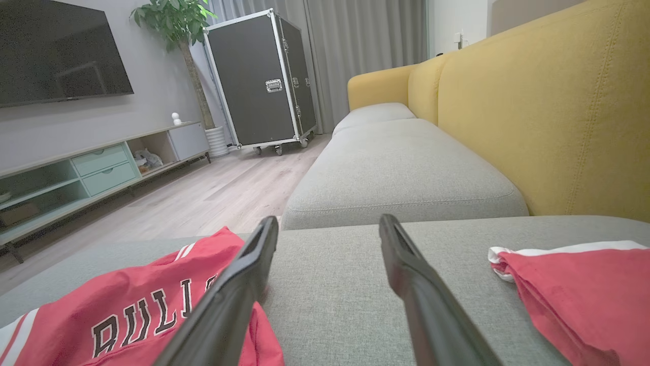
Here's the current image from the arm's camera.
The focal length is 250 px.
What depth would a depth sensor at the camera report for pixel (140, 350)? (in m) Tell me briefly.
The picture puts pixel (140, 350) at a depth of 0.223m.
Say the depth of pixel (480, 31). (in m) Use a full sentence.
Seen from the camera, pixel (480, 31) lies at a depth of 1.421m.
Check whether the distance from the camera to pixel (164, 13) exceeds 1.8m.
yes
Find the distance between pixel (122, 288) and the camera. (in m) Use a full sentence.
From where the picture was taken, pixel (122, 288) is about 0.274m away.
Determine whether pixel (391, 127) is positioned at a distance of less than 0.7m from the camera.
no
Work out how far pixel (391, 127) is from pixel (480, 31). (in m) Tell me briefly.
Going straight from pixel (391, 127) to pixel (480, 31) covers 0.900m.
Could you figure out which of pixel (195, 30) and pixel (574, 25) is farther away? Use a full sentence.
From the camera's viewpoint, the farther of pixel (195, 30) and pixel (574, 25) is pixel (195, 30).
